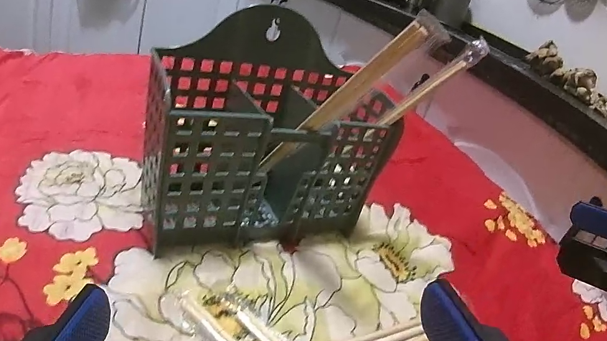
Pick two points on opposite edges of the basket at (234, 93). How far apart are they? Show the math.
True size ≈ 17.6 cm
Opposite edges: (257, 6), (279, 240)
Size in the image = √((279 − 257)² + (240 − 6)²) = 235 px
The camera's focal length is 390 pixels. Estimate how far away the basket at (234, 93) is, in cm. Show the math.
Distance = focal length × true size ÷ size in the image = 390 × 17.6 ÷ 235 = 29.2 cm
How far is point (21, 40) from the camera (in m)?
1.347
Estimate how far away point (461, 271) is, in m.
0.310
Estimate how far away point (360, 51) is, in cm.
84.0
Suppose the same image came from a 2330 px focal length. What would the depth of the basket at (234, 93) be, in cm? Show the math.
Distance = focal length × true size ÷ size in the image = 2330 × 17.6 ÷ 235 = 174.5 cm
